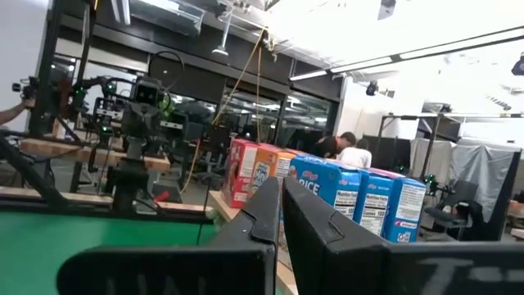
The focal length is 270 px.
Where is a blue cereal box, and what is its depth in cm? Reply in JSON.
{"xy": [330, 179], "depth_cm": 27.3}
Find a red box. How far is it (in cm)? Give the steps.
Pixel: (242, 151)
Edge pixels: (231, 207), (245, 140)
Size in pixels = sqrt((245 - 231)**2 + (207 - 140)**2) = 68 px
Physical size ~ 12.5 cm
Distance from the camera = focal length * physical size / size in pixels = 270 * 12.5 / 68 = 49.6 cm
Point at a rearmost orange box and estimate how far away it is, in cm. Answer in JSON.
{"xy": [277, 165], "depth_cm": 37.0}
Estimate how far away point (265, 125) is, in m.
4.373
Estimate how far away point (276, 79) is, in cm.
441.1
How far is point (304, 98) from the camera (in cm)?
455.5
